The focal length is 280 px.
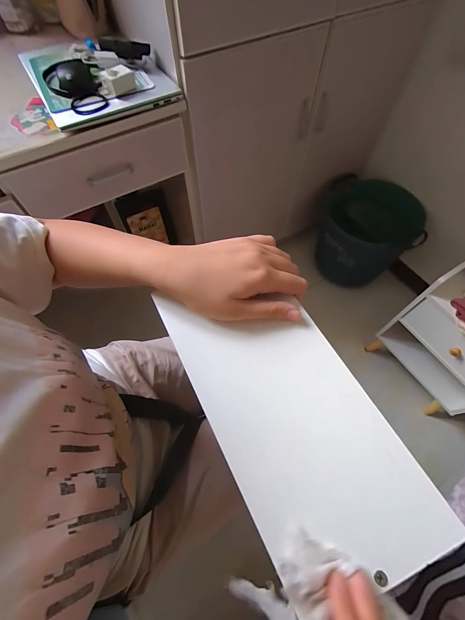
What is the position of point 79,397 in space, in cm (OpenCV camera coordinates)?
(-14.6, 8.3, 26.4)

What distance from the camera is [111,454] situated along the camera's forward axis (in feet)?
0.89

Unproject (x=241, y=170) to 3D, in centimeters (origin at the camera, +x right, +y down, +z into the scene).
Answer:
(2.9, -45.1, 89.7)

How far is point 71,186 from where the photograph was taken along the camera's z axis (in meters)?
0.58

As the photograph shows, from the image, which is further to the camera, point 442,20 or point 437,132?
point 437,132

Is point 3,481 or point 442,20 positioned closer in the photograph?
point 3,481

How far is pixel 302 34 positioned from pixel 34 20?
738 millimetres

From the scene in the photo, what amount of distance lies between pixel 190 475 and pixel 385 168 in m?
1.26

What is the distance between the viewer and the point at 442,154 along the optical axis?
101.2cm

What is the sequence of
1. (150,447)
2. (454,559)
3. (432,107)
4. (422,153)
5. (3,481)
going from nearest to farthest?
(3,481) → (150,447) → (454,559) → (432,107) → (422,153)

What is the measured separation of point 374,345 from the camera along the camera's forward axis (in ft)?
3.40

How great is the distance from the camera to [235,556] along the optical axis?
96.5 centimetres

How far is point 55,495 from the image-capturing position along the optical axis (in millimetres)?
209

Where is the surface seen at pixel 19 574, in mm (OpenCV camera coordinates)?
(-131, 162, 170)

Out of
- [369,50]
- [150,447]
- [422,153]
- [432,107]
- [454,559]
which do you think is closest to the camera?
[150,447]

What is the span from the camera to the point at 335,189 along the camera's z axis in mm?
1078

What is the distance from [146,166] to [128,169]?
0.142 feet

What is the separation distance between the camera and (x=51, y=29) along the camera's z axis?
754 mm

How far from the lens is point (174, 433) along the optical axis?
0.50m

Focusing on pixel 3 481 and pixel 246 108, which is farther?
pixel 246 108

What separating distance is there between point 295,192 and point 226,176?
0.28 m

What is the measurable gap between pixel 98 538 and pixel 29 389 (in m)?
0.13

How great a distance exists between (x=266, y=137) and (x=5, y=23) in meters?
0.74
